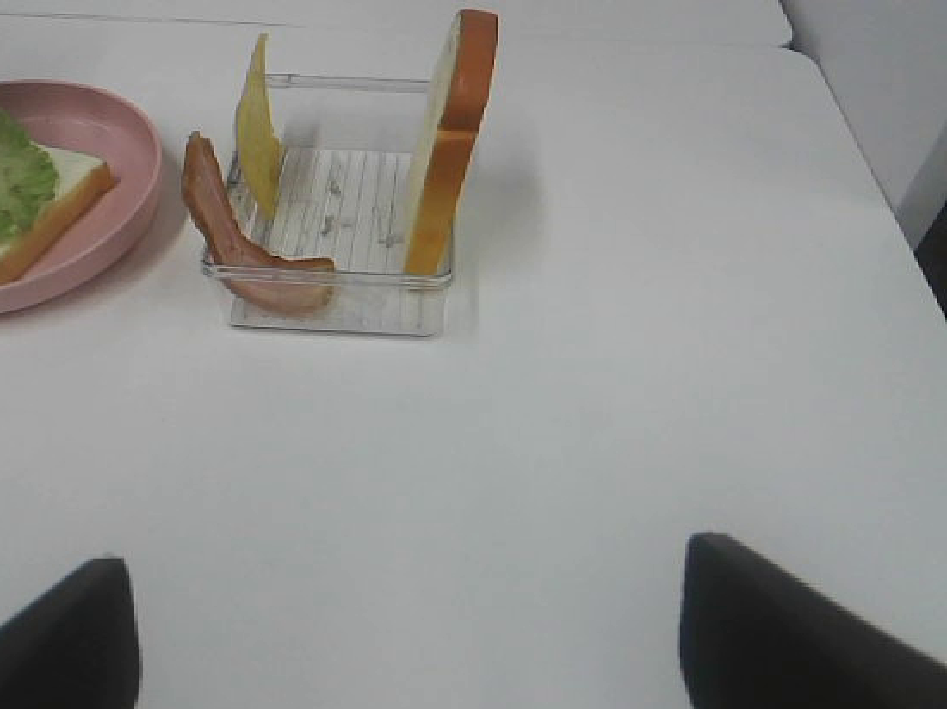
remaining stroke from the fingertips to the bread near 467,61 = 13.8 inches.
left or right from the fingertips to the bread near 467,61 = Right.
